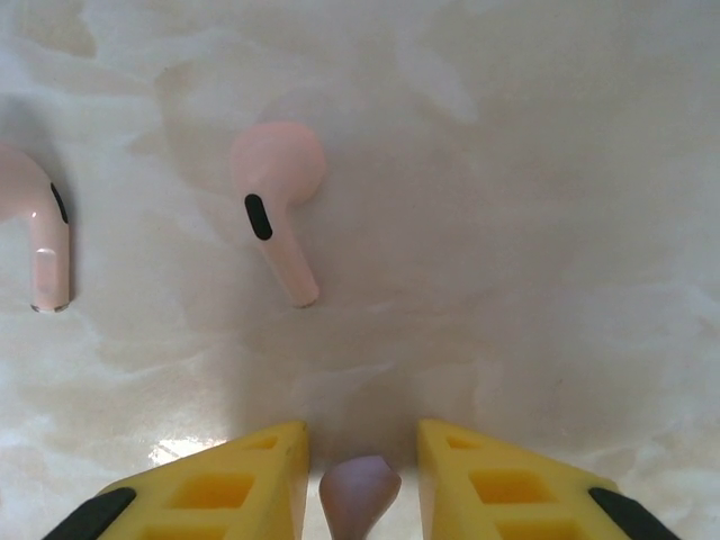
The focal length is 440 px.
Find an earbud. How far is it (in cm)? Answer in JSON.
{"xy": [278, 158], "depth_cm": 7.5}
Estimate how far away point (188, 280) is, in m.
0.087
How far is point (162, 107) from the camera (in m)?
0.081
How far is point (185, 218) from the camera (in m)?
0.085
